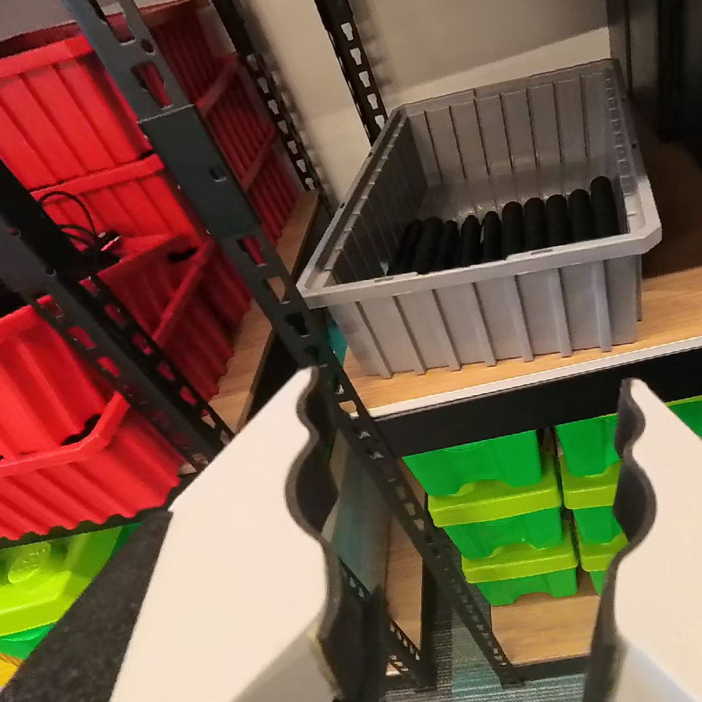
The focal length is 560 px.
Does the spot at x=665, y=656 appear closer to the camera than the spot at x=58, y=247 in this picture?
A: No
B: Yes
B
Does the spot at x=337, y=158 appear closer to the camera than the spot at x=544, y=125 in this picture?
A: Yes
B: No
B
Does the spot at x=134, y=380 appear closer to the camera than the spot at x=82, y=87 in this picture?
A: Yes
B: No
A
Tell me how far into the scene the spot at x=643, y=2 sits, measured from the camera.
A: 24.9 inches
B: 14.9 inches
A
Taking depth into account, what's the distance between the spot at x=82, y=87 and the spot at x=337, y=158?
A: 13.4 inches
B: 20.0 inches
B
